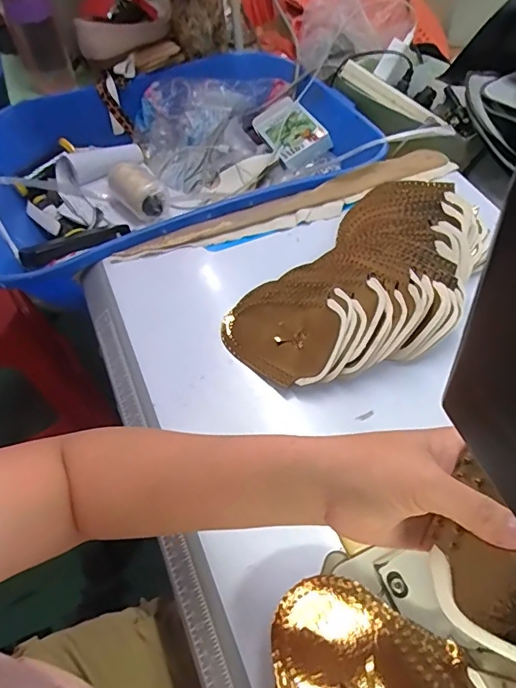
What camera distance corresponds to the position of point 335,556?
0.403 metres

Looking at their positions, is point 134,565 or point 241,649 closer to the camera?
point 241,649

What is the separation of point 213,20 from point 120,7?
0.165 m

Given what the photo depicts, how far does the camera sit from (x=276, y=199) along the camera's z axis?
0.673 meters

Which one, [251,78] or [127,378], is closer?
[127,378]

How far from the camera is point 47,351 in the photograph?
0.976 m

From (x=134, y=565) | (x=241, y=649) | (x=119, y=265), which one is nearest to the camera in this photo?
(x=241, y=649)

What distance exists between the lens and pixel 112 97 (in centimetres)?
93.2

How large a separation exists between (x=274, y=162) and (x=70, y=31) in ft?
1.431

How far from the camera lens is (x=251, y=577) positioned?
15.64 inches

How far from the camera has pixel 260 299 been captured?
55.2 cm

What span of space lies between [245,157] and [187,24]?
10.93 inches

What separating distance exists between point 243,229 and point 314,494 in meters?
0.448

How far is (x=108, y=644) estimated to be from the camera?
49.8cm

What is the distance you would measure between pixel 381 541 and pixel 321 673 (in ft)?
0.361

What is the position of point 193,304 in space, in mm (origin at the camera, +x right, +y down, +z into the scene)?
(-79, -48, 613)

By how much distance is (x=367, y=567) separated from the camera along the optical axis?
39.1cm

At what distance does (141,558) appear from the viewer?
1.111 m

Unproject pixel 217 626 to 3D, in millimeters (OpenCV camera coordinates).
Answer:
(-32, 221, 384)

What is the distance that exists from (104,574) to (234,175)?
896 millimetres

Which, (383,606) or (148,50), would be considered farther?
(148,50)

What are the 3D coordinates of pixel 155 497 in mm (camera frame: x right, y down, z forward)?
(-65, 99, 317)

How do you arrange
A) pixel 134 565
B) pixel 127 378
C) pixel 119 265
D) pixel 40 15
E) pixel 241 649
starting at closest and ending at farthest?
pixel 241 649 < pixel 127 378 < pixel 119 265 < pixel 40 15 < pixel 134 565
